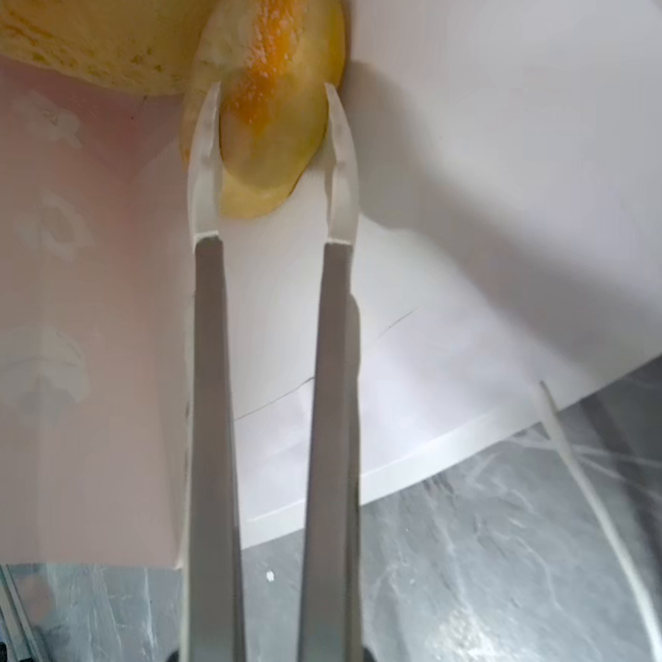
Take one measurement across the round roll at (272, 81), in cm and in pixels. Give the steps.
Actual size ≈ 4.8 cm
Endpoints: (195, 58), (326, 98)
Size in the image = √((326 - 195)² + (98 - 58)²) = 137 px
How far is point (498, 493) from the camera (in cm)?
15.0
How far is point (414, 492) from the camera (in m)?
0.170
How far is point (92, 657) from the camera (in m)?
0.350
